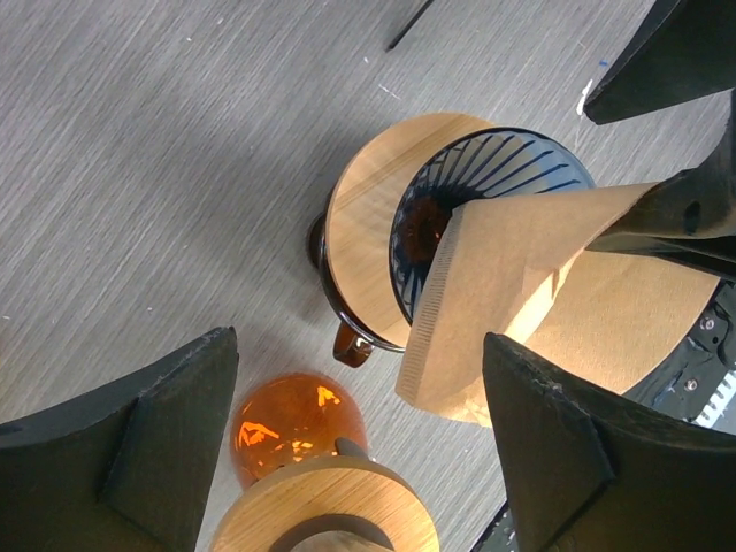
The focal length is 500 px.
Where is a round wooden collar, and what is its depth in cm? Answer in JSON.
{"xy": [392, 158], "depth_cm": 23.6}
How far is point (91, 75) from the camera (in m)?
0.282
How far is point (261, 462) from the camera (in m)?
0.326
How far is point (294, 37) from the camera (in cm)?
30.7
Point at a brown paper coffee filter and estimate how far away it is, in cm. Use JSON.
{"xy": [602, 311], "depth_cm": 18.5}
